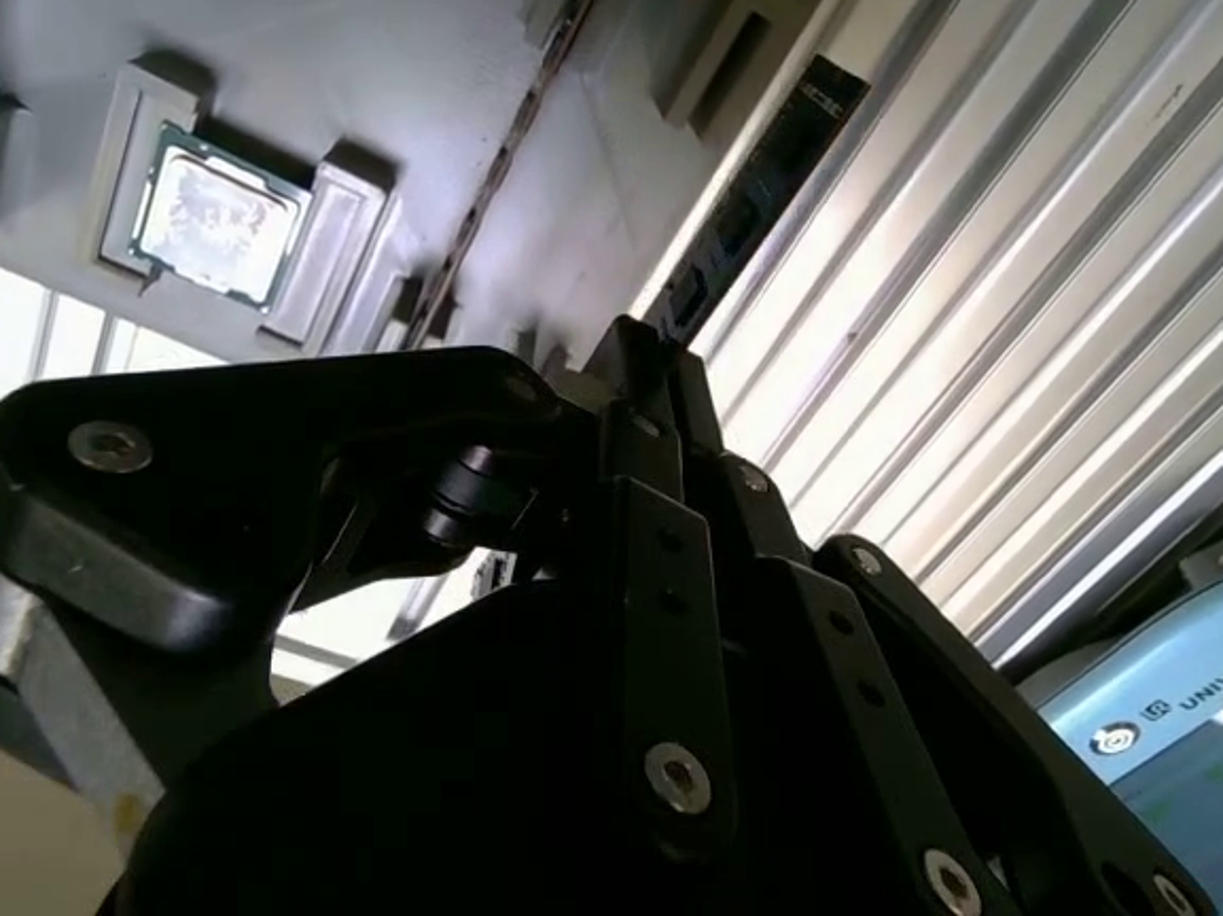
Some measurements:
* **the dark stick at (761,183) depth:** 13.7 cm.
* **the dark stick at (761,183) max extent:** 5.3 cm.
